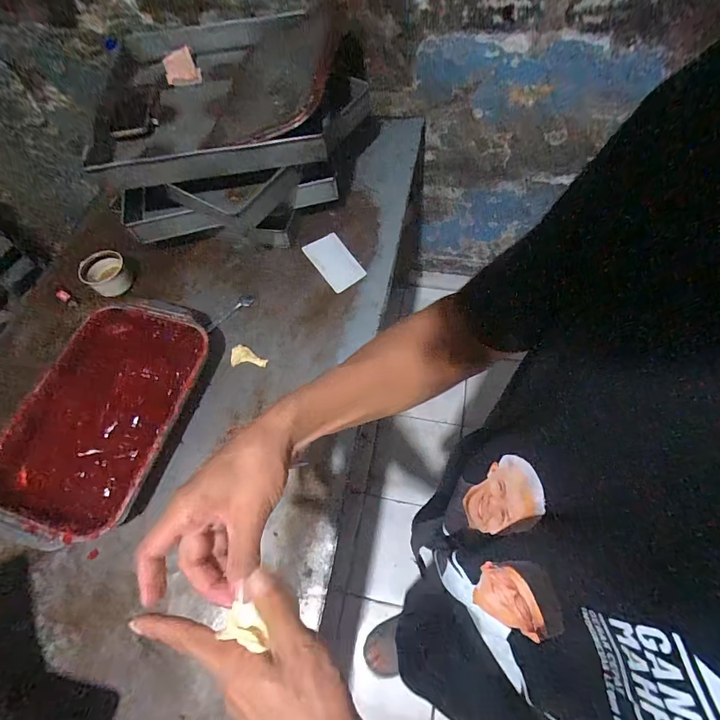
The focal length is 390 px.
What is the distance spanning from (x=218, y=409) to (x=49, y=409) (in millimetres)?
279

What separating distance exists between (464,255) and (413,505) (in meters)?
0.933

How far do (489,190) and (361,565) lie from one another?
1250 millimetres

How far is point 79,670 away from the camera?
1.835 ft

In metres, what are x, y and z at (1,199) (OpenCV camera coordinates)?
(-1.352, -0.604, 1.469)

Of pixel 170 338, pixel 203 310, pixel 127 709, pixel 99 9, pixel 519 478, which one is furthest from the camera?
pixel 99 9

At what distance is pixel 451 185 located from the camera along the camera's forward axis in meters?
1.235

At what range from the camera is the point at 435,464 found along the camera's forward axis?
4.428ft

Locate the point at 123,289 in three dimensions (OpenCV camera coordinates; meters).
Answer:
(-0.505, -0.151, 0.831)

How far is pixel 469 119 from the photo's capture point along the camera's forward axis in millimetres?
1056

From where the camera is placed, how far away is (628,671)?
0.600 ft

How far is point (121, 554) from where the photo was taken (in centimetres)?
63.4

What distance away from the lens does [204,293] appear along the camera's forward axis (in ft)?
2.780

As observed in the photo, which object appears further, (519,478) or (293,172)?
(293,172)

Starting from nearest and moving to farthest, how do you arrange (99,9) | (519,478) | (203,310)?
(519,478)
(203,310)
(99,9)

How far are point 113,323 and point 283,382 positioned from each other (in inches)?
13.87

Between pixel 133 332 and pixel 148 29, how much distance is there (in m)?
0.917

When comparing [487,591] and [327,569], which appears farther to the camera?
[327,569]

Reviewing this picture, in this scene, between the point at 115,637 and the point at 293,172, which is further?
the point at 293,172

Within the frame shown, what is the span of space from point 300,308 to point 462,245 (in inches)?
34.12

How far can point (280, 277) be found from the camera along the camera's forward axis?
33.88 inches

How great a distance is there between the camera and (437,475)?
4.443ft

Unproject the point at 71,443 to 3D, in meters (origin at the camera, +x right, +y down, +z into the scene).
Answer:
(-0.485, 0.140, 0.657)
